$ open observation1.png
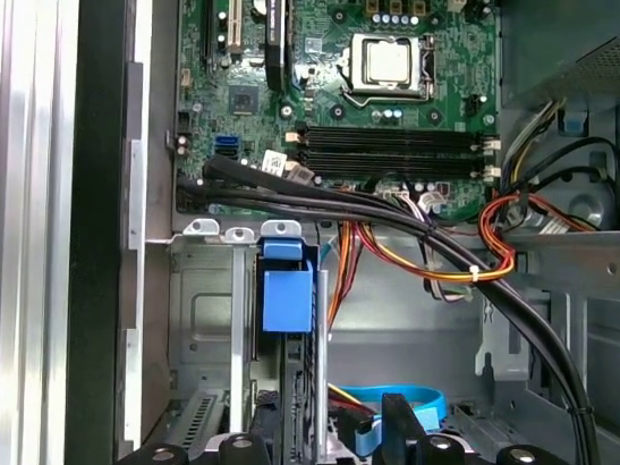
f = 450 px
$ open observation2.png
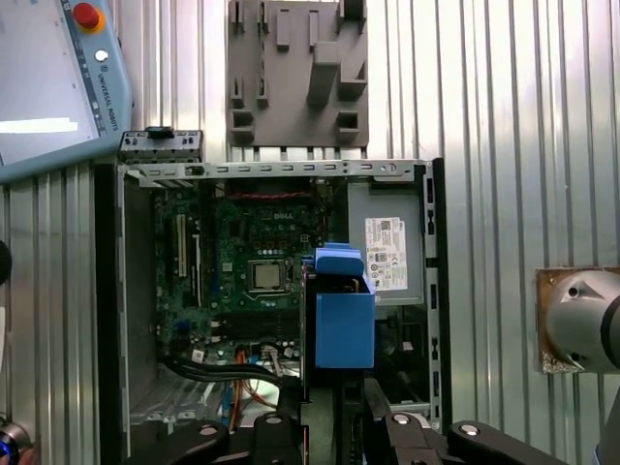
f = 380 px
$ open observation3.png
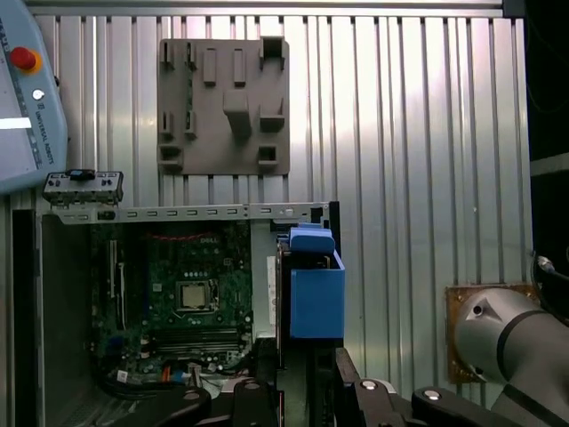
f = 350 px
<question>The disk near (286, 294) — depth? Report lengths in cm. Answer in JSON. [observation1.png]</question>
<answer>{"result_cm": 19.3}</answer>
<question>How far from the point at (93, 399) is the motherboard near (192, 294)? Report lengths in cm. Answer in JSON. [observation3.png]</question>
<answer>{"result_cm": 19.9}</answer>
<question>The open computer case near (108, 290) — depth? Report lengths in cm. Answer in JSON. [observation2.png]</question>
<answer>{"result_cm": 38.0}</answer>
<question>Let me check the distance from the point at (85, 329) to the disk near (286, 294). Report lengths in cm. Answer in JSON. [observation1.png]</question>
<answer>{"result_cm": 8.0}</answer>
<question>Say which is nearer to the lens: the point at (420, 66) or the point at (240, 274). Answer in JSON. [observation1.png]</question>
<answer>{"result": "point at (240, 274)"}</answer>
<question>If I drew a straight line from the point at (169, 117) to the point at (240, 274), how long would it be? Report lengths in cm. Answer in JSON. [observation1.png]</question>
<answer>{"result_cm": 17.2}</answer>
